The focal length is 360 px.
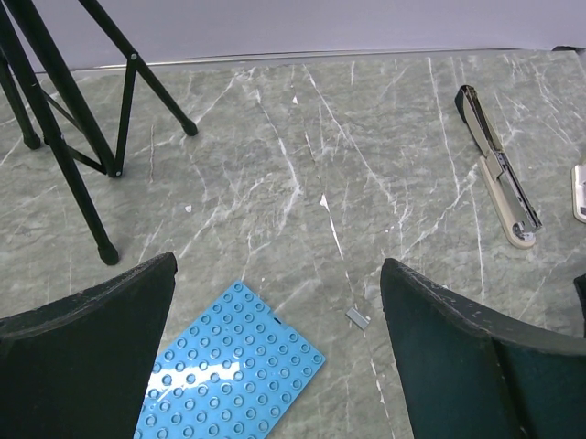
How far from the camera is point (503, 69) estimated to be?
26.22 inches

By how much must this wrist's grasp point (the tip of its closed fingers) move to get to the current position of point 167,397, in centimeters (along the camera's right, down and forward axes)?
(-11.1, 14.8, 18.5)

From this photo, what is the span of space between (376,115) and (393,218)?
0.191 metres

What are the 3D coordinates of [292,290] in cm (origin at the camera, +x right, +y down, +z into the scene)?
(0.1, 8.0, 41.7)

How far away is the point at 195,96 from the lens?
0.561 metres

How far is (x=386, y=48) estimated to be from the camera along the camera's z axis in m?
0.666

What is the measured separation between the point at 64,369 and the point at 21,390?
0.040ft

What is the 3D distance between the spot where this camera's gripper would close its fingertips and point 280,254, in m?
0.291

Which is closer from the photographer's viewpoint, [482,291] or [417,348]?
[417,348]

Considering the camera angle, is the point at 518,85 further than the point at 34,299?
Yes

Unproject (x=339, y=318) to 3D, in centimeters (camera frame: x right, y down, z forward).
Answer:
(5.4, 11.0, 40.5)

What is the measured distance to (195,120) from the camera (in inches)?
21.11

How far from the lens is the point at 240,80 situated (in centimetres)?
58.8

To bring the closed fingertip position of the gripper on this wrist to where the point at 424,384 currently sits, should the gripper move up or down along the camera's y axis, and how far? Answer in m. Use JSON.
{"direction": "down", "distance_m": 0.028}

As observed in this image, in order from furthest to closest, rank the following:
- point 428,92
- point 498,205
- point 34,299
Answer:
point 428,92, point 498,205, point 34,299

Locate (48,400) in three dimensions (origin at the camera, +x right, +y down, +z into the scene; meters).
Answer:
(-0.050, 0.037, 0.073)

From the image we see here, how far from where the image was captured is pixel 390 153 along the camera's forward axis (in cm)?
53.6

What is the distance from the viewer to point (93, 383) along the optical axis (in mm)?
89

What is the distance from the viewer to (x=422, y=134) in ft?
1.842

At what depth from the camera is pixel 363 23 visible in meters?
0.617

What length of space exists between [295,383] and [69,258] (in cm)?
29.4

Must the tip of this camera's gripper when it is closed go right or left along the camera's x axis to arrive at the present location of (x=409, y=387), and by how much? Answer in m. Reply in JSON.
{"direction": "right", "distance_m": 0.043}

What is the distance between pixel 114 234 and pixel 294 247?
0.719 feet

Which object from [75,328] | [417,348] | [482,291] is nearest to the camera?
[75,328]

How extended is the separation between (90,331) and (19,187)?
1.569 feet

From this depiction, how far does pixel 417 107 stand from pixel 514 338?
0.590 metres

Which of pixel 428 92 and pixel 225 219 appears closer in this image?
pixel 225 219
